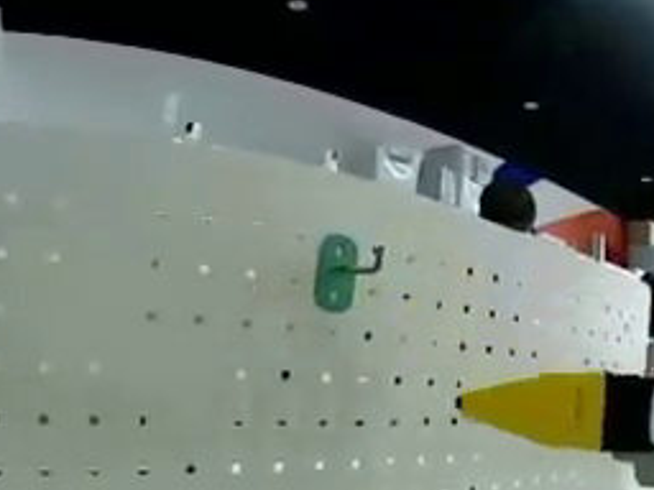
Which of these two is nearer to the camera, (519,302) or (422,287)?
(422,287)

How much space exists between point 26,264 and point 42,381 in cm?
5.6

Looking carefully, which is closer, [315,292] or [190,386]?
[190,386]

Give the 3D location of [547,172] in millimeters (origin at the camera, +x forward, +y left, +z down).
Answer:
(4037, -1704, -650)

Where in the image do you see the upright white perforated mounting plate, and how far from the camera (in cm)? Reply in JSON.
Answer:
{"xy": [70, 463], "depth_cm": 22.8}

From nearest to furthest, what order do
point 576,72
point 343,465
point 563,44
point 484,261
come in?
point 343,465 → point 484,261 → point 563,44 → point 576,72

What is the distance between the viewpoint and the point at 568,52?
2777 millimetres

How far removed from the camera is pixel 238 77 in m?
2.999

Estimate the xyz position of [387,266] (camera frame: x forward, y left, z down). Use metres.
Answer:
(0.329, -0.036, 0.013)

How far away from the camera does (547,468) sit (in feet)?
1.287

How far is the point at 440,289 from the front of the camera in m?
0.349

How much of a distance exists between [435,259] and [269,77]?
116.09 inches

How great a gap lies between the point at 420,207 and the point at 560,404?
0.204 m

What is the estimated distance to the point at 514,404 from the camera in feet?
0.532

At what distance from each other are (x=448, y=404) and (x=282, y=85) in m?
2.995

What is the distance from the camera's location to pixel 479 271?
1.204 feet

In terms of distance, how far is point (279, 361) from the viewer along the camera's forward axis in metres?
0.289

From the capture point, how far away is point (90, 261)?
247 millimetres
